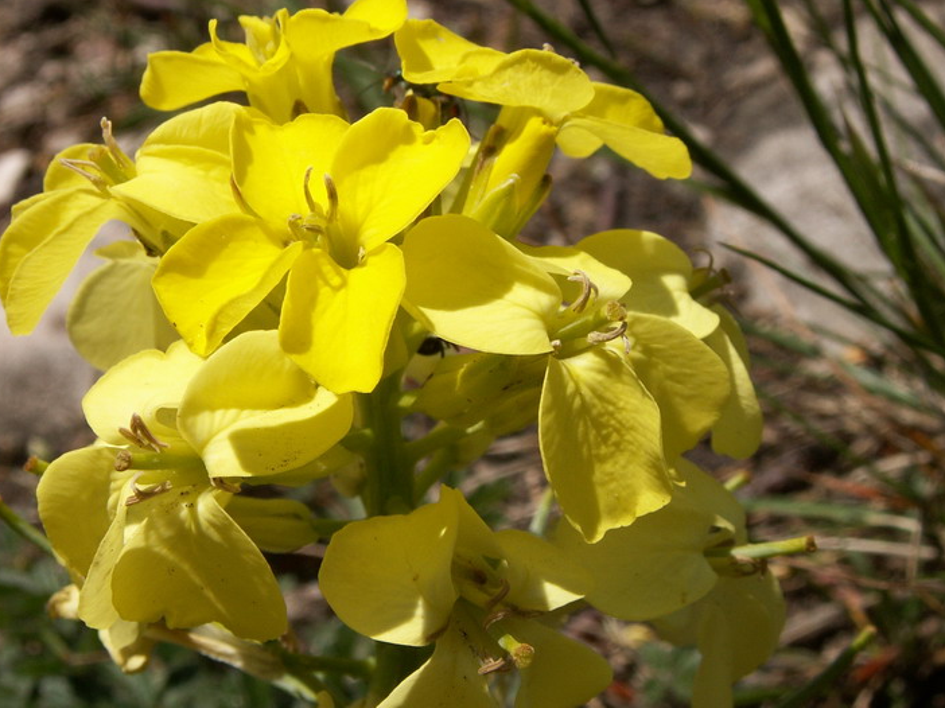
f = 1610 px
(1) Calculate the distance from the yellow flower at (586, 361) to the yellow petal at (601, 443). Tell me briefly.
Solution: The distance is about 5mm.
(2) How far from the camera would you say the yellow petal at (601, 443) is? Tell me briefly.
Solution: I'd say 100mm.
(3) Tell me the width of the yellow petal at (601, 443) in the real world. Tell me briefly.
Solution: About 7mm, judging by the image.
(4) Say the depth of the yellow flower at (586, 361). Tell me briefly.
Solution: The camera is 102mm from the yellow flower at (586, 361).
